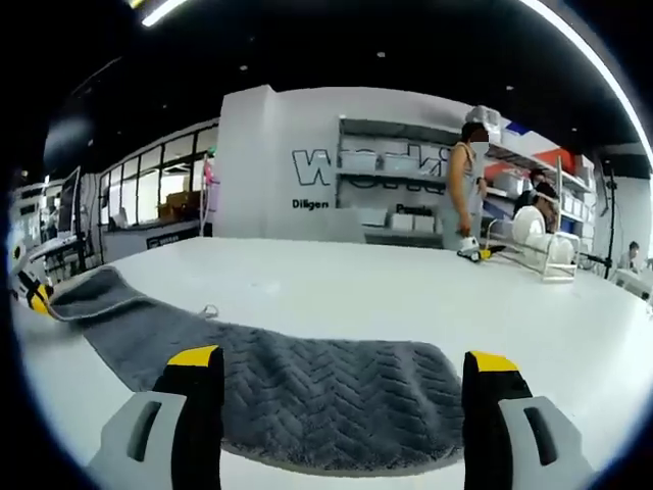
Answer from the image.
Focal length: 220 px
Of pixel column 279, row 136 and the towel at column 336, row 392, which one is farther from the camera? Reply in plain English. Farther: pixel column 279, row 136
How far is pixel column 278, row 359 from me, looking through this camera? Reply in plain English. 0.216m, roughly.
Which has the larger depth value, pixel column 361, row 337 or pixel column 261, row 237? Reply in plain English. The more distant is pixel column 261, row 237.
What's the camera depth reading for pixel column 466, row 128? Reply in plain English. About 1.446m from the camera.
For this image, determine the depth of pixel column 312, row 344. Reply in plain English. Roughly 0.251m from the viewpoint.
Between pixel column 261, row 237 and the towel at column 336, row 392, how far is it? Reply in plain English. Around 2.702m, point to point.
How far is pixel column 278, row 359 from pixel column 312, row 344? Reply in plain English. My estimate is 0.050m.
